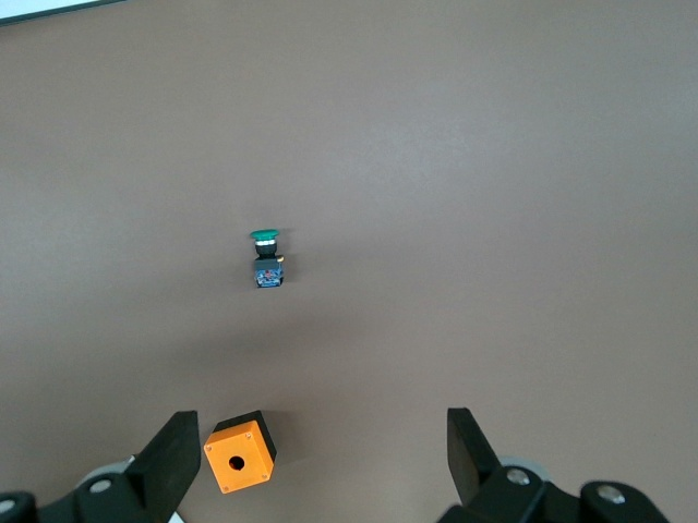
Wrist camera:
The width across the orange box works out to 89 millimetres.
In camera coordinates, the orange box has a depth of 586 millimetres.
